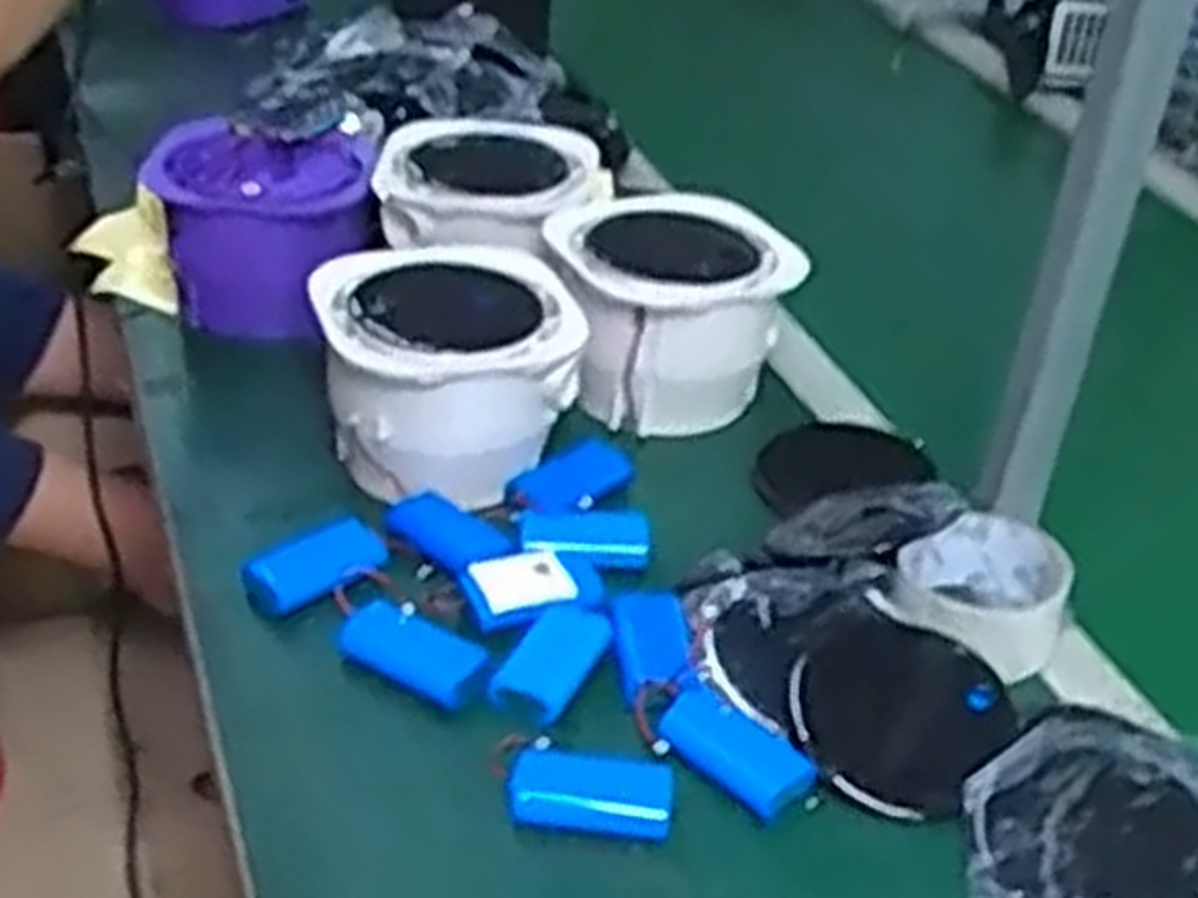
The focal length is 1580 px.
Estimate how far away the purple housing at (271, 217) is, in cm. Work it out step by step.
Opposite edges: (140, 186), (372, 187)
Actual size ≈ 14.9 cm
Size in pixels = √((372 − 140)² + (187 − 186)²) = 232 px
Distance = focal length × actual size / size in pixels = 1580 × 14.9 / 232 = 101.5 cm
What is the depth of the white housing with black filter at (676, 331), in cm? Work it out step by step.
Opposite edges: (549, 259), (810, 261)
Actual size ≈ 15.9 cm
Size in pixels = √((810 − 549)² + (261 − 259)²) = 261 px
Distance = focal length × actual size / size in pixels = 1580 × 15.9 / 261 = 96.3 cm
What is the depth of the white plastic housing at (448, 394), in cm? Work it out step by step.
Opposite edges: (318, 328), (587, 328)
Actual size ≈ 15.1 cm
Size in pixels = 587 − 318 = 269 px
Distance = focal length × actual size / size in pixels = 1580 × 15.1 / 269 = 88.7 cm
